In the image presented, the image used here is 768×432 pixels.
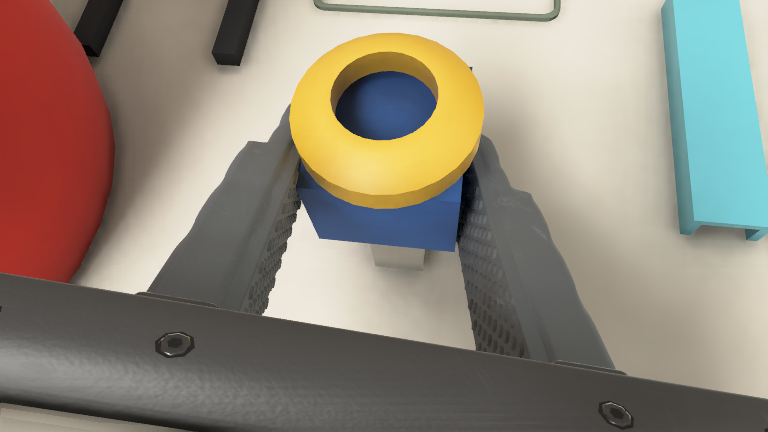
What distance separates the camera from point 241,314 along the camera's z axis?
0.079 metres

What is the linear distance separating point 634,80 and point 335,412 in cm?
25.3

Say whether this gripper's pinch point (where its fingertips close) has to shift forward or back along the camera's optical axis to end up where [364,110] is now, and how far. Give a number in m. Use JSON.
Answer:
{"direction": "back", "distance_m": 0.047}

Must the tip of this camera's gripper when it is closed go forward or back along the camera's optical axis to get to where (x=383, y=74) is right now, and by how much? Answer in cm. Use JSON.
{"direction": "back", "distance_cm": 4.2}

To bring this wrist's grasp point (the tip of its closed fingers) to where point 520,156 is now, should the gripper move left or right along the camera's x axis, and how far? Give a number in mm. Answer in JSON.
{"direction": "right", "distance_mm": 61}

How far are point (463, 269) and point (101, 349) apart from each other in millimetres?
108

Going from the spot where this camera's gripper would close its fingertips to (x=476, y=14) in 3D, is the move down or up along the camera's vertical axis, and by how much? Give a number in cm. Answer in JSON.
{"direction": "up", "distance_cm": 7.9}

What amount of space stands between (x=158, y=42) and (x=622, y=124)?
239mm

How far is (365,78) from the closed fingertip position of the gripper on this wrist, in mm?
45

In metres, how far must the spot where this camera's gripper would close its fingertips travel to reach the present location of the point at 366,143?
0.068

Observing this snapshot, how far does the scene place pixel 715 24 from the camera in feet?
0.858

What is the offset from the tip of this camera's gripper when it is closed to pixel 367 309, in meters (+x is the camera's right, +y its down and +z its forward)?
(-0.008, 0.063, 0.025)

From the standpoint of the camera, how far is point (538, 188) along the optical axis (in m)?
0.249

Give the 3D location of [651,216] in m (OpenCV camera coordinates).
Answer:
(0.114, 0.000, 0.239)

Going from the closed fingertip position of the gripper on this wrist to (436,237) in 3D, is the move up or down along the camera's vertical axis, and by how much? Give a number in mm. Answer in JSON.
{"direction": "down", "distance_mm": 32}

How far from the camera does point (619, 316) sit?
22.3 centimetres

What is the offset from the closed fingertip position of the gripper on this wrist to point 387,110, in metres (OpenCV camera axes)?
(0.000, -0.005, -0.047)

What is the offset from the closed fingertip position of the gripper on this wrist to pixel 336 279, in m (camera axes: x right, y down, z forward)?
(-0.021, 0.052, 0.031)

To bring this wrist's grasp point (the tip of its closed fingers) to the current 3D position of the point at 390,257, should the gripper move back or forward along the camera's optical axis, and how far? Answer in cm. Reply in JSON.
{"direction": "forward", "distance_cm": 2.0}

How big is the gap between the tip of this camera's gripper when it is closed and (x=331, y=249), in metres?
0.059
